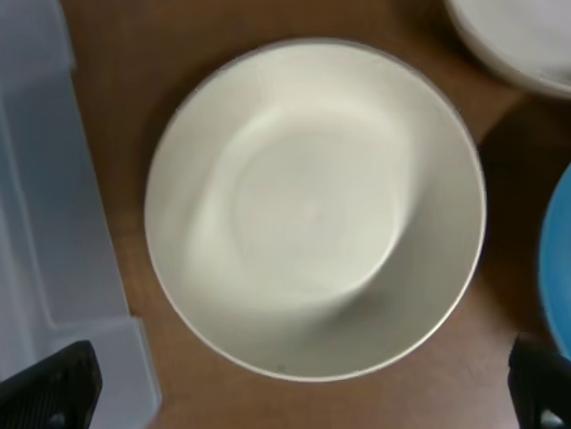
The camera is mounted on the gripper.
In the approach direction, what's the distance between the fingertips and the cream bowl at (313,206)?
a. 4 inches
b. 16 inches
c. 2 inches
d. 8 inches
d

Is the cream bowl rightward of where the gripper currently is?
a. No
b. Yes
b

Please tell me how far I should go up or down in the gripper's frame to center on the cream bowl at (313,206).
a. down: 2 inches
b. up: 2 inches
a

